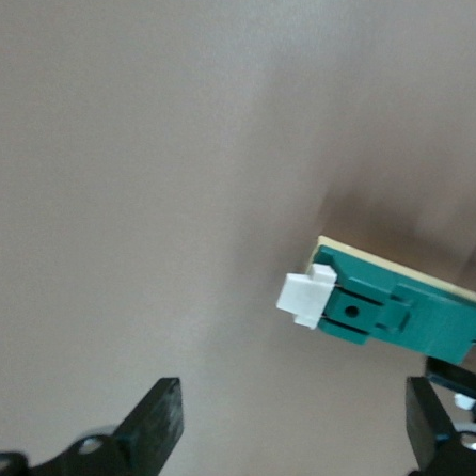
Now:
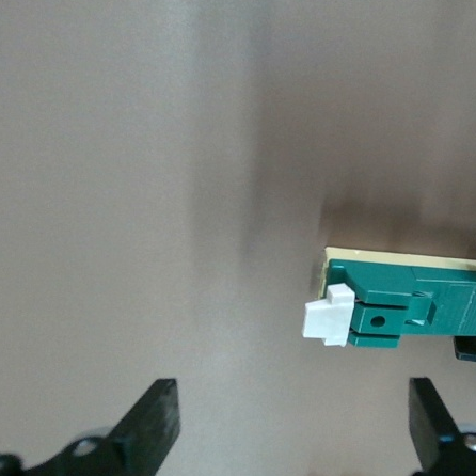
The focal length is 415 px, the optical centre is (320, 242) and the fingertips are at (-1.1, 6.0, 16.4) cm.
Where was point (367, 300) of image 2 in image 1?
[346, 286]
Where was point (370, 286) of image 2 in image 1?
[353, 273]
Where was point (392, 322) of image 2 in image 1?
[365, 317]
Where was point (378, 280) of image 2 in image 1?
[361, 271]
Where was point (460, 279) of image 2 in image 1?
[440, 295]
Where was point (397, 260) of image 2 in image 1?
[383, 264]
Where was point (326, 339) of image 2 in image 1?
[298, 316]
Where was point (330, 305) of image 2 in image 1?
[310, 281]
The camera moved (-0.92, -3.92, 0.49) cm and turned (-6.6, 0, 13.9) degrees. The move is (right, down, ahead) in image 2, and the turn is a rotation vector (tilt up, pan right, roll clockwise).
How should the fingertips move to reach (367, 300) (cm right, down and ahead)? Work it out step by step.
Same point in image 1: (346, 286)
Lens distortion: small
Without the rotation = (346, 286) rotated by (6.6, 0, -13.9) degrees = (350, 231)
Shift in y = 231 - 300 = -69 px
Pixels from centre = 231 - 242 = -11 px
Depth = (focal length * move down - pixels from centre * move ahead) / shift = (415 * (-3.92) - (-11) * 0.49) / (-69) = (-1626.8 - (-5.39)) / (-69) = -1621.41 / (-69) = 23.5 cm
Right of the camera = (x - centre x) * depth / focal length = (367 - 320) * 23.5 / 415 = 2.7 cm
Down from the camera = (y - centre y) * depth / focal length = (300 - 242) * 23.5 / 415 = 3.3 cm
Offset = (right, down, depth) - fingertips = (2.7, 3.3, 23.5) - (-1.1, 6.0, 16.4) = (3.8, -2.7, 7.1) cm
Between the fingers? no
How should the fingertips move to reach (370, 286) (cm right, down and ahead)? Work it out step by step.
Same point in image 1: (353, 273)
Lens distortion: small
Without the rotation = (353, 273) rotated by (6.6, 0, -13.9) degrees = (354, 217)
Shift in y = 217 - 286 = -69 px
Pixels from centre = 217 - 242 = -25 px
Depth = (focal length * move down - pixels from centre * move ahead) / shift = (415 * (-3.92) - (-25) * 0.49) / (-69) = (-1626.8 - (-12.25)) / (-69) = -1614.55 / (-69) = 23.4 cm
Right of the camera = (x - centre x) * depth / focal length = (370 - 320) * 23.4 / 415 = 2.8 cm
Down from the camera = (y - centre y) * depth / focal length = (286 - 242) * 23.4 / 415 = 2.5 cm
Offset = (right, down, depth) - fingertips = (2.8, 2.5, 23.4) - (-1.1, 6.0, 16.4) = (3.9, -3.5, 7.0) cm
Between the fingers? no
